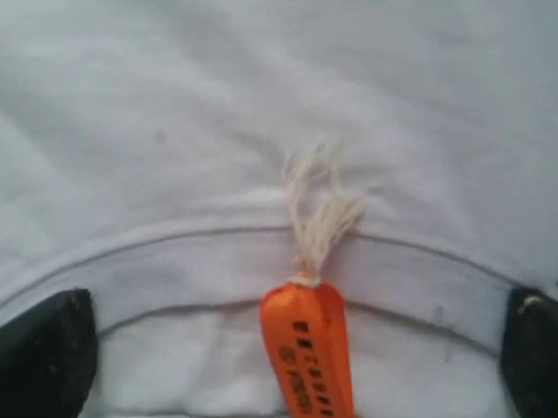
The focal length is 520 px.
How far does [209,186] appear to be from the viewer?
4.46 inches

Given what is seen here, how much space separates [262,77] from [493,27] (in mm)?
45

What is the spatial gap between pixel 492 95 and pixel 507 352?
0.188 ft

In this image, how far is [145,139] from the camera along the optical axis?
11.1cm

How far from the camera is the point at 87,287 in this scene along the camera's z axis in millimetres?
122

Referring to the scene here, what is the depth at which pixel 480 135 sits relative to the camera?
105 millimetres

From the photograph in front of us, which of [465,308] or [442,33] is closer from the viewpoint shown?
[442,33]

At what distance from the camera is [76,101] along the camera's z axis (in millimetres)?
109

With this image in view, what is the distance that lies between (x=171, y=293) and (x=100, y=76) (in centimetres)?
4.9

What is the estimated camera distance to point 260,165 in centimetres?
11.1

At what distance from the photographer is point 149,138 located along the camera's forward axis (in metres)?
0.11

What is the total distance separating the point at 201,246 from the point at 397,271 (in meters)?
0.04

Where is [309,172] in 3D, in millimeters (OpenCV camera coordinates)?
(6, -8, 110)

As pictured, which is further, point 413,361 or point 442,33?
point 413,361

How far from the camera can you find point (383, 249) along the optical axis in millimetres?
115

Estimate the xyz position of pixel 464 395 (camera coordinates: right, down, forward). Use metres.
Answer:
(0.044, 0.044, 0.124)

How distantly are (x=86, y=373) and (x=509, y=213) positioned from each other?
97 mm

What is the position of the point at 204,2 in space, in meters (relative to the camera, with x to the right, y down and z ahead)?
(-0.014, -0.039, 0.100)

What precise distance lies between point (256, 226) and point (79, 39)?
0.05 m

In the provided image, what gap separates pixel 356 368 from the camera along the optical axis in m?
0.12

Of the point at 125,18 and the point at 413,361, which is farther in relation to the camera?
the point at 413,361
